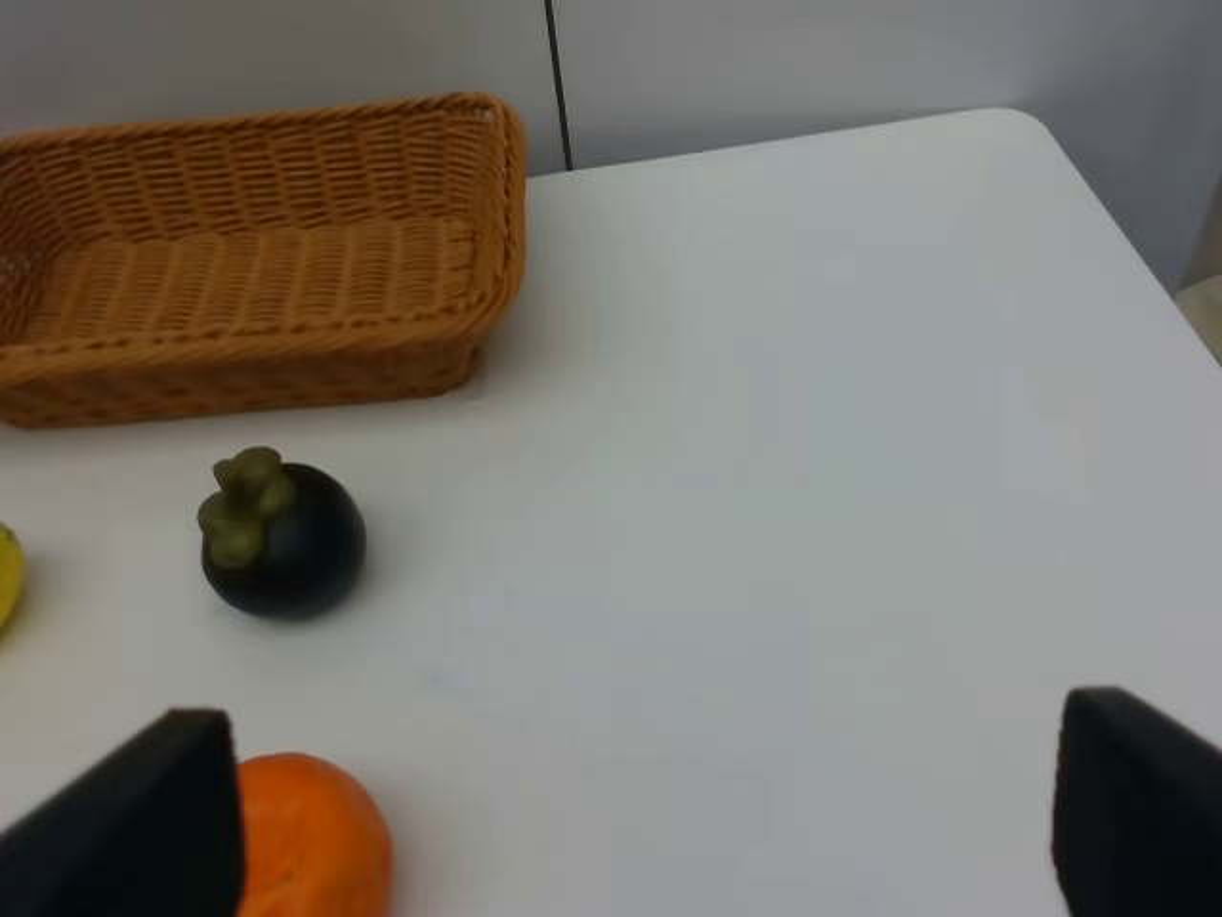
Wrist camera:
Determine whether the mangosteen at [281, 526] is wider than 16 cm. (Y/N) N
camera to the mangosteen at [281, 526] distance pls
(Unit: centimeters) 44.3
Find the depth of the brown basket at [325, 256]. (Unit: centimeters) 64.2
